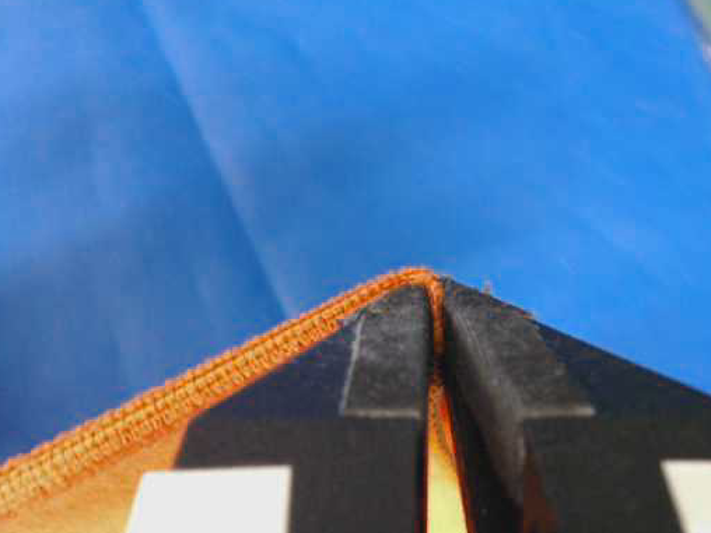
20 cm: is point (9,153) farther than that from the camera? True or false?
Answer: true
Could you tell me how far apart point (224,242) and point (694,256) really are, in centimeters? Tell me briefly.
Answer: About 15.1 cm apart.
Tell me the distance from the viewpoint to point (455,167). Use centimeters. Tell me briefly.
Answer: The camera is 29.1 cm from point (455,167).
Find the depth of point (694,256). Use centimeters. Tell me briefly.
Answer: Somewhere near 29.3 cm.
